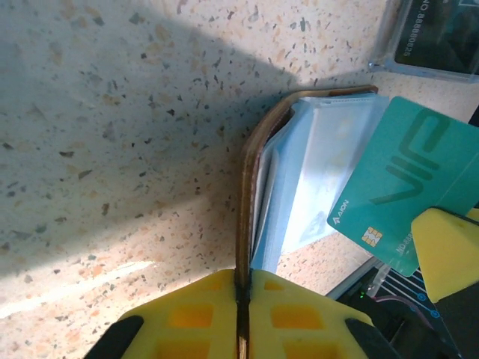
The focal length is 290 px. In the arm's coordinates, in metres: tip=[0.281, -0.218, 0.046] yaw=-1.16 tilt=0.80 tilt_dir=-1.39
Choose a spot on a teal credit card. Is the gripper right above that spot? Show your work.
Teal credit card: at (418, 164)
Spot straight below the gripper: (177, 226)
Gap right in the image ≈ 0.109 m
Gap up in the image ≈ 0.002 m
Image right, in the arm's axes = (cos(yaw), sin(yaw)) = (cos(-1.16), sin(-1.16)) = (0.399, -0.917)
Image up, in the arm's axes = (-sin(yaw), cos(yaw)) = (0.917, 0.399)
Move = gap right × image right + gap up × image up = 0.109 × (0.399, -0.917) + 0.002 × (0.917, 0.399) = (0.045, -0.099) m
New position = tip + move = (0.281, -0.218) + (0.045, -0.099) = (0.326, -0.317) m
Distance to move = √(0.045² + (-0.099)²) = 0.109 m
Lined up (within 0.02 m)? 0.109 ≥ 0.02, so no
